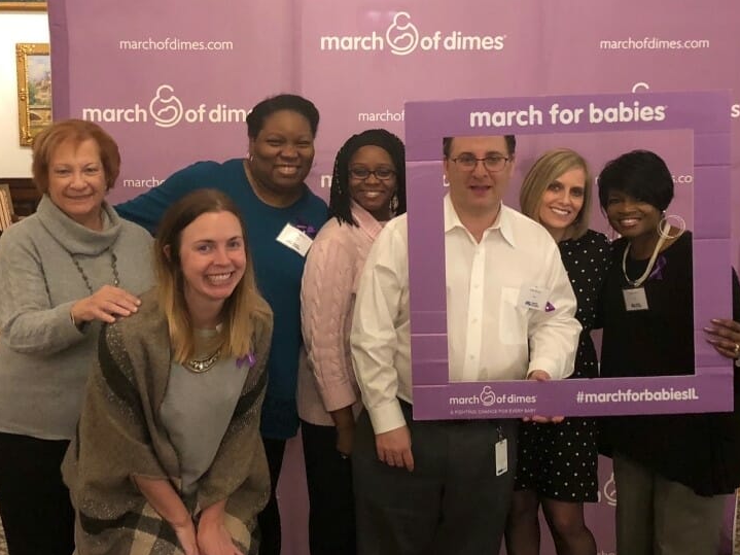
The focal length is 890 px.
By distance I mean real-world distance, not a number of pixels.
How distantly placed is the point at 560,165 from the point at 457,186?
0.37 metres

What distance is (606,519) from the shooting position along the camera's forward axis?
131 inches

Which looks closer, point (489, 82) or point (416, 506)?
point (416, 506)

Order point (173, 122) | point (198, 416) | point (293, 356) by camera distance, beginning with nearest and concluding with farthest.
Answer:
point (198, 416), point (293, 356), point (173, 122)

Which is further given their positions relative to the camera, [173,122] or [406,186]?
[173,122]

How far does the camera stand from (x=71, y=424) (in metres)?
2.31

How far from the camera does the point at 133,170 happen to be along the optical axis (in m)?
3.08

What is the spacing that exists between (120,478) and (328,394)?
60cm

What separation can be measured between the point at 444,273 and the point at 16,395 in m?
1.14

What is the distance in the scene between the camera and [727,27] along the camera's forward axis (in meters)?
3.00

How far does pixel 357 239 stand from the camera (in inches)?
94.7

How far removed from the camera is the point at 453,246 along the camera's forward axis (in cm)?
220

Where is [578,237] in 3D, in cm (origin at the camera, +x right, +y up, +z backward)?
(57, 11, -245)

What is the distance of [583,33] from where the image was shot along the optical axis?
119 inches

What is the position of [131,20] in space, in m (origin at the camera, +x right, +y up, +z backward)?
(-0.80, 0.86, -2.96)

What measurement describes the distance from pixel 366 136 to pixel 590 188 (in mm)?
634

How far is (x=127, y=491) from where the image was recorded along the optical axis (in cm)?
212

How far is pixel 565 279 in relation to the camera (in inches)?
89.9

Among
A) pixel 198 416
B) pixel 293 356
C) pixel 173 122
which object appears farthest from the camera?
pixel 173 122

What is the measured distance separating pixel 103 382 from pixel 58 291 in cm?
34

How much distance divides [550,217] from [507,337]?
41 centimetres

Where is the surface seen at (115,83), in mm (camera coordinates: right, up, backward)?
(-858, 653, -2993)

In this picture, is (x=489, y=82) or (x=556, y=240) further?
(x=489, y=82)
